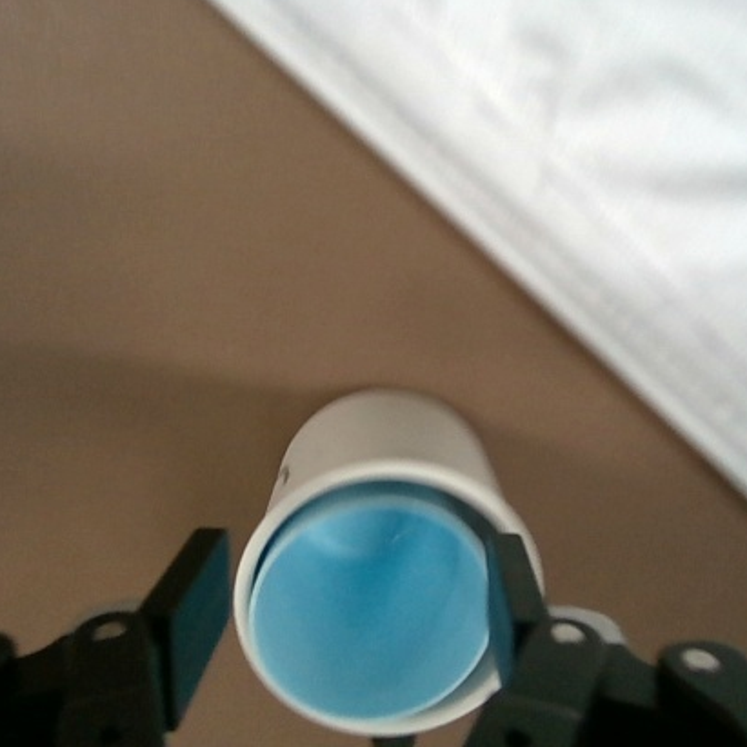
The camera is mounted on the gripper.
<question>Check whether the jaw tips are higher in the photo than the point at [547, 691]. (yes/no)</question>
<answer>Yes.</answer>
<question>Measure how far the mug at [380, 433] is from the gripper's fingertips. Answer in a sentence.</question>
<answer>The distance from the fingertips to the mug at [380, 433] is 79 millimetres.</answer>
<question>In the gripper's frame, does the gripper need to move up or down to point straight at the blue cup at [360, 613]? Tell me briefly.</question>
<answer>Move down.</answer>
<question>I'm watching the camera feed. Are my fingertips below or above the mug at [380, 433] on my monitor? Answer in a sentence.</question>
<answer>In the image, the fingertips are below the mug at [380, 433].</answer>
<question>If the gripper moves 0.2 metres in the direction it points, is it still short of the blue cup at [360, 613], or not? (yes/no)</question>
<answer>No.</answer>
